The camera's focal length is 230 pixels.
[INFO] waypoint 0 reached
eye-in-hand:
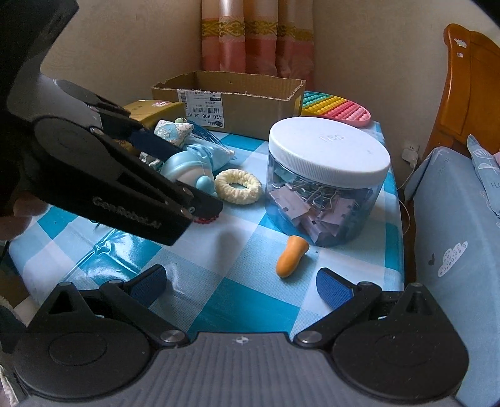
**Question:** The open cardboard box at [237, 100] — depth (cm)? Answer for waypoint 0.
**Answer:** Maybe 28 centimeters.

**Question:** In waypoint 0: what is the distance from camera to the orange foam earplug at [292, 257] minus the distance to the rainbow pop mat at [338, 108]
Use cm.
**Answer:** -27 centimeters, approximately.

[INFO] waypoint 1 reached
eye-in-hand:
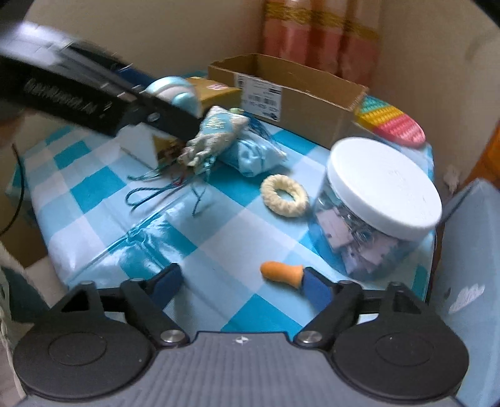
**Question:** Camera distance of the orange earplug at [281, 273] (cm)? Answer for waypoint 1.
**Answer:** Around 15 centimeters.

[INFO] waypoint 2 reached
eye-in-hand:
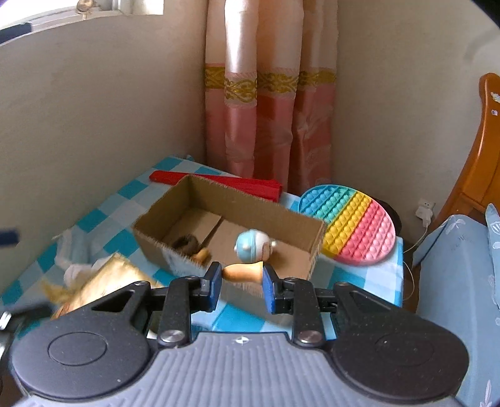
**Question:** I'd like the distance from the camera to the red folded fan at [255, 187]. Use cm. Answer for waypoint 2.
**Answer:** Roughly 42 centimeters from the viewpoint.

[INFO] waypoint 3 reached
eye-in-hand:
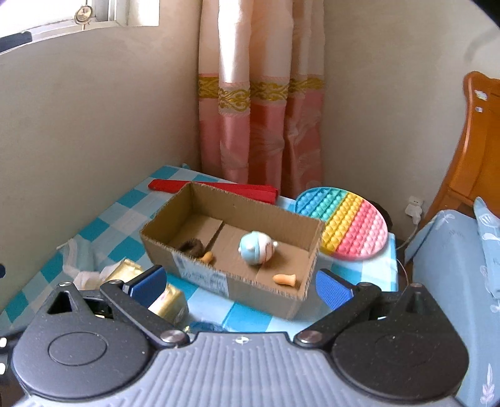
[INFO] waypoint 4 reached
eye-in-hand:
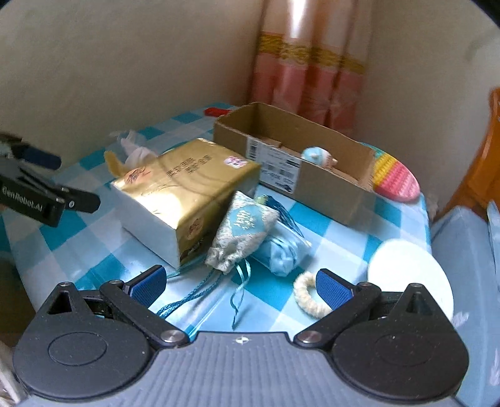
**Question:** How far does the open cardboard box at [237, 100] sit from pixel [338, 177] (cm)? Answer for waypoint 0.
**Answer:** They're about 20 centimeters apart.

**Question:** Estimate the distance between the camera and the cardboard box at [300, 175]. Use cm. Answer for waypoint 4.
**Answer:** Somewhere near 28 centimeters.

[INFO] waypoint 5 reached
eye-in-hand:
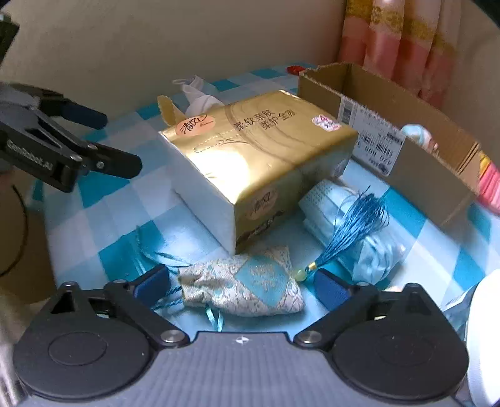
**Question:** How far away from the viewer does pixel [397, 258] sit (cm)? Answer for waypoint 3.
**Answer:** Approximately 91 centimeters.

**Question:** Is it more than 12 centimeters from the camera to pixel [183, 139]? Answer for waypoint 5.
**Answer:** yes

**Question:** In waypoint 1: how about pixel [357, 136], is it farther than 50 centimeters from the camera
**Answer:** no

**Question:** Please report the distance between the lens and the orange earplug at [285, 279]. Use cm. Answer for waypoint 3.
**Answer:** The orange earplug at [285, 279] sits about 30 centimeters away.

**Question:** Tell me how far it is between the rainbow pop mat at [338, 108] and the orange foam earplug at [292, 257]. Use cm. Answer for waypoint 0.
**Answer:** My estimate is 40 centimeters.

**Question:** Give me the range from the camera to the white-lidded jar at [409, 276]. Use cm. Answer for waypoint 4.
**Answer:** Around 15 centimeters.

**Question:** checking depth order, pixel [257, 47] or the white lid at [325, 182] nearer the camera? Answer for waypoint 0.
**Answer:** The white lid at [325, 182] is the nearer one.

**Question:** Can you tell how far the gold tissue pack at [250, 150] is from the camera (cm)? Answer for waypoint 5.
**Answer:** Around 14 centimeters.

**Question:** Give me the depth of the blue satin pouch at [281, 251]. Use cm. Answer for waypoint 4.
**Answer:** Around 20 centimeters.

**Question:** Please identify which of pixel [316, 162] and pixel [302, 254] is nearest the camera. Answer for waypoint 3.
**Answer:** Pixel [302, 254], I think.

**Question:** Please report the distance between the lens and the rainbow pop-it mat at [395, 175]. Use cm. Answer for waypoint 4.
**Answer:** Somewhere near 40 centimeters.

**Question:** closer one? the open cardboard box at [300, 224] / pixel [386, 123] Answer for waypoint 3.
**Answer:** It looks like the open cardboard box at [300, 224] is nearer.

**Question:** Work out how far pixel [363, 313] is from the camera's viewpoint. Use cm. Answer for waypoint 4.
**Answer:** I'd say 7 centimeters.

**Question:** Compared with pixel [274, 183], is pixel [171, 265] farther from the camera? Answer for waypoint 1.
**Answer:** no

